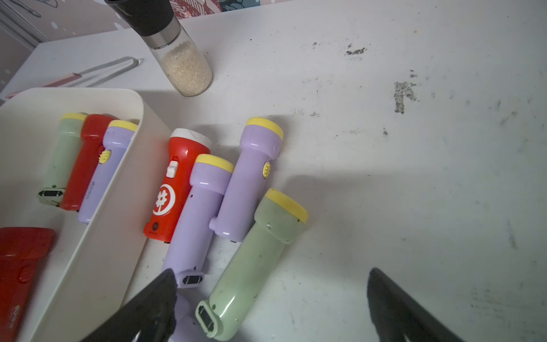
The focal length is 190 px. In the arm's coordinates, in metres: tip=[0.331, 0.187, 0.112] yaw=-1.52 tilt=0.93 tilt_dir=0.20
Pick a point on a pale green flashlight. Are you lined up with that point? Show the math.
Pale green flashlight: pixel (254, 260)
Going straight down, the gripper lands at: (292, 274)
Gap right in the picture ≈ -0.028 m
Gap up in the picture ≈ 0.009 m
Picture right, in the arm's axes = (cos(yaw), sin(yaw)) = (cos(-1.52), sin(-1.52)) = (0.051, -0.999)
Picture up, in the arm's axes = (-sin(yaw), cos(yaw)) = (0.999, 0.051)
Move = gap right × picture right + gap up × picture up = -0.028 × (0.051, -0.999) + 0.009 × (0.999, 0.051) = (0.008, 0.028) m
New position = tip + move = (0.331, 0.187) + (0.008, 0.028) = (0.339, 0.215) m
Length of the move = √(0.008² + 0.028²) = 0.029 m
Lined up (within 0.02 m)? 0.029 ≥ 0.02, so no
